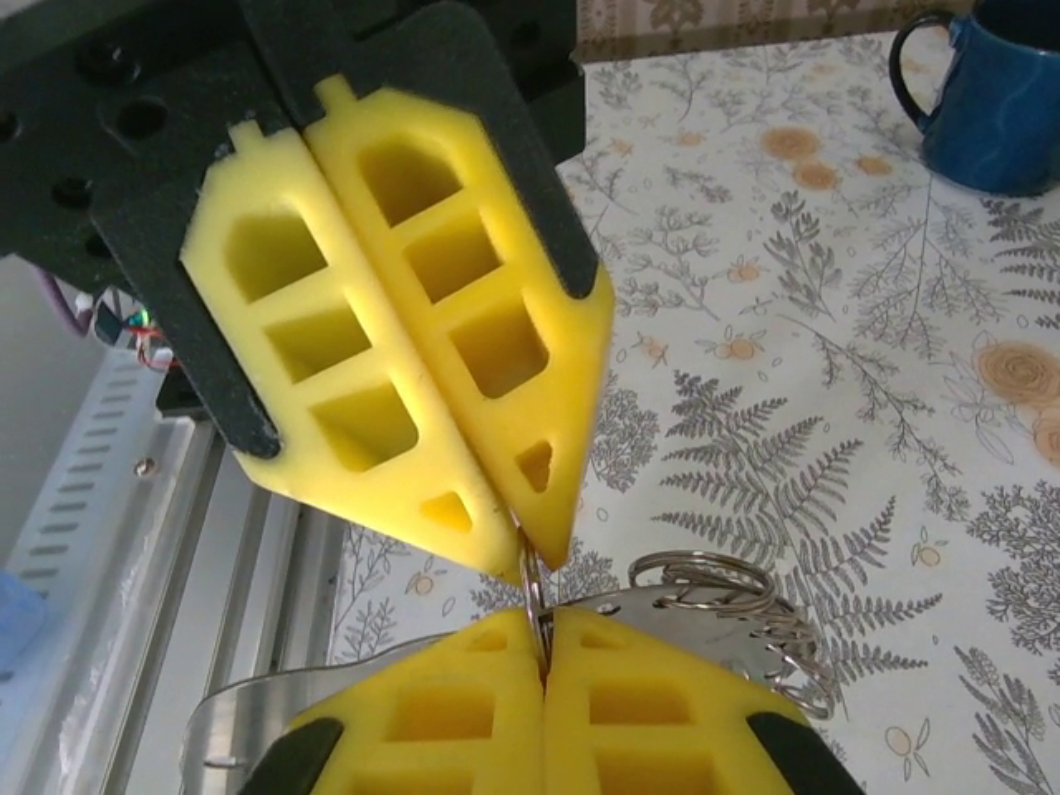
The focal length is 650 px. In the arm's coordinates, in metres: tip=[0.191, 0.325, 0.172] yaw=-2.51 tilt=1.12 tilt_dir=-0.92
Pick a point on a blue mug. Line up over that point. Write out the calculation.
Blue mug: pixel (991, 133)
Going straight down, the gripper lands at: (543, 643)
Gap right in the image: about 0.253 m
Gap up in the image: about 0.304 m
Image right, in the arm's axes = (cos(yaw), sin(yaw)) = (cos(-2.51), sin(-2.51)) = (-0.807, -0.590)
Image up, in the arm's axes = (-sin(yaw), cos(yaw)) = (0.590, -0.807)
Move = gap right * image right + gap up * image up = 0.253 * (-0.807, -0.590) + 0.304 * (0.590, -0.807) = (-0.025, -0.395) m
Target = tip + move = (0.191, 0.325) + (-0.025, -0.395) = (0.166, -0.070) m
Length of the move = sqrt((-0.025)^2 + (-0.395)^2) = 0.396 m
Lined up before moving (within 0.02 m)? 0.396 >= 0.02, so no
